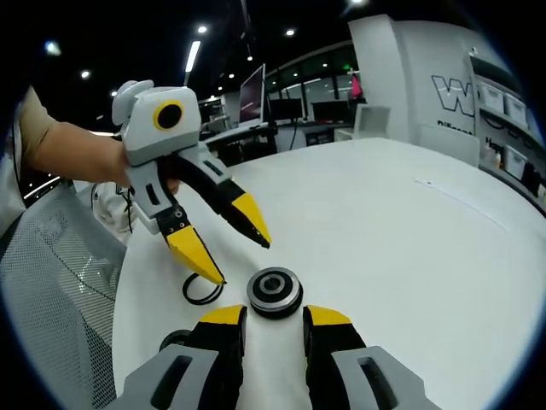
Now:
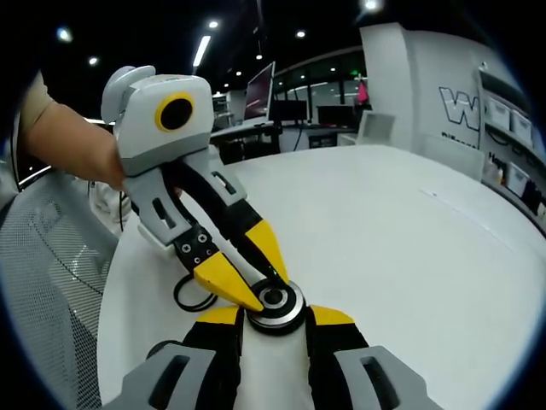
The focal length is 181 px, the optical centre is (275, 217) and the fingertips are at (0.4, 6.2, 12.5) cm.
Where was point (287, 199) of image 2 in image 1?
[284, 196]
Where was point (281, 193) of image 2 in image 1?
[278, 191]
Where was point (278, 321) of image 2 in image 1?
[276, 305]
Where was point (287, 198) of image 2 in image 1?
[284, 196]
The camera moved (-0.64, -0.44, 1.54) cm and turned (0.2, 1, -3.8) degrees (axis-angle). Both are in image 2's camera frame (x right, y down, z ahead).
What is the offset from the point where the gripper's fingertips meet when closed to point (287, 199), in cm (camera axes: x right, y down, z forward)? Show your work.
In image 1: (284, 196)
Lens distortion: small
Without the rotation = (284, 196) rotated by (-0.2, -1, 3.8) degrees = (282, 197)
Parallax in x = 282 − 287 = -5 px, too small to triangulate
Estimated depth ≈ 29.3 cm
Right of the camera = (x − centre x) × depth ÷ focal length = (287 − 275) × 29.3 ÷ 181 = 1.9 cm
Down from the camera = (y − centre y) × depth ÷ focal length = (199 − 217) × 29.3 ÷ 181 = -2.9 cm
Offset = (right, down, depth) − fingertips = (1.9, -2.9, 29.3) − (0.4, 6.2, 12.5) = (1.5, -9.1, 16.8) cm
Between the fingers? no
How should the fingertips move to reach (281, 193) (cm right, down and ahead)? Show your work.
In image 1: (278, 191)
Lens distortion: small
Without the rotation = (278, 191) rotated by (-0.2, -1, 3.8) degrees = (277, 192)
Parallax in x = 277 − 281 = -4 px, too small to triangulate
Estimated depth ≈ 31.5 cm
Right of the camera = (x − centre x) × depth ÷ focal length = (281 − 275) × 31.5 ÷ 181 = 1.0 cm
Down from the camera = (y − centre y) × depth ÷ focal length = (193 − 217) × 31.5 ÷ 181 = -4.2 cm
Offset = (right, down, depth) − fingertips = (1.0, -4.2, 31.5) − (0.4, 6.2, 12.5) = (0.6, -10.4, 19.0) cm
Between the fingers? no
